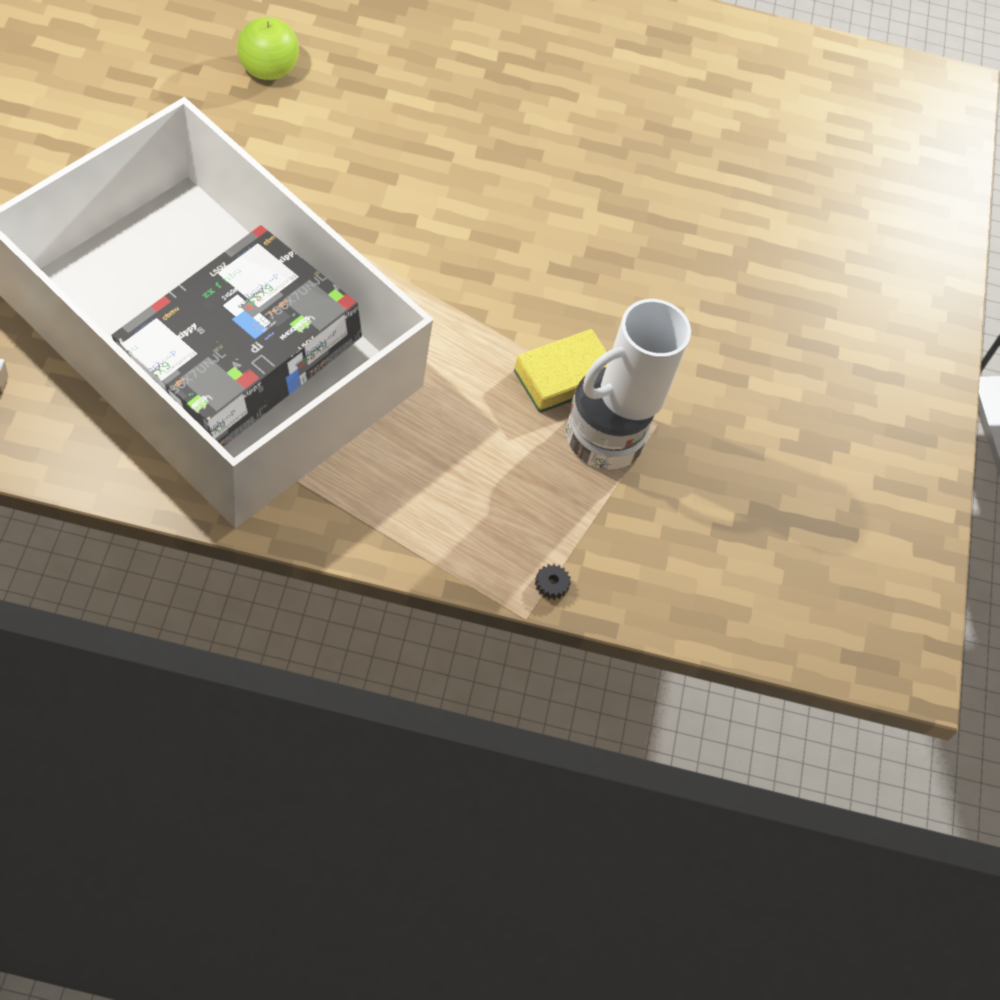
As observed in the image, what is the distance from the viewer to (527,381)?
1.692 meters

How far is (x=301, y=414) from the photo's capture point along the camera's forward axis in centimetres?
151.5

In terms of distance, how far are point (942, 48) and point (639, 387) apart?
176.8 cm

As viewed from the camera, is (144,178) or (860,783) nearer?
(144,178)

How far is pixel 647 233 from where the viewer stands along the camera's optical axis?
6.036 ft

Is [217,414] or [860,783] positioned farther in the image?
[860,783]

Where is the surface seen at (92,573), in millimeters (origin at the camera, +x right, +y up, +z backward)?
(-576, -104, -2250)

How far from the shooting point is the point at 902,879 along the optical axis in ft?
3.559

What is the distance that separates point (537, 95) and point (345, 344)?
48.1cm

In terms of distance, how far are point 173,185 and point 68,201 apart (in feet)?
0.504

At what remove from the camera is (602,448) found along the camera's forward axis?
1.641 m

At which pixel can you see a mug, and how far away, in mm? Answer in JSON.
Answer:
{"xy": [637, 369], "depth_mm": 1550}

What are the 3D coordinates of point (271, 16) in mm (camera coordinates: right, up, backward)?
(-278, 587, -1935)

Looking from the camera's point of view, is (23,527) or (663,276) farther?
(23,527)

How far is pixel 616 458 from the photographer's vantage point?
1.647 meters

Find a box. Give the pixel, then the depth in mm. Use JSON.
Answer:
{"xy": [242, 333], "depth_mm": 1590}

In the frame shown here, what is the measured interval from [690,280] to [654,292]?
4.8cm

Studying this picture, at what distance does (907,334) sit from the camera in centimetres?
181.5

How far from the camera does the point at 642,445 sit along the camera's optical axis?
5.430 feet
